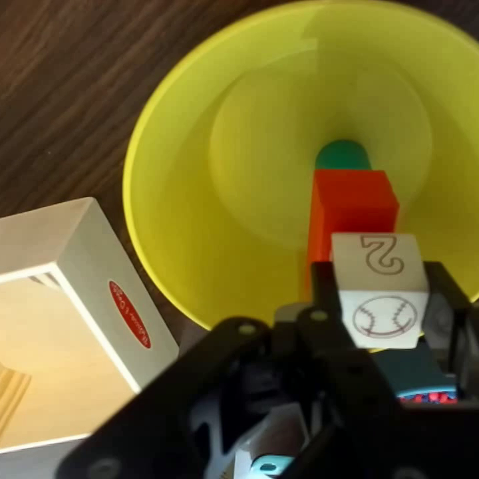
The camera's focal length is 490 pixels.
Is less or more of the baseball found on the photo's left half than on its right half?
a. more
b. less
Answer: b. less
In a y-up frame laid over the photo, is the y component of the offset vector from the red block at x=354, y=203 toward the baseball positive or negative?
a. negative
b. positive
Answer: a. negative
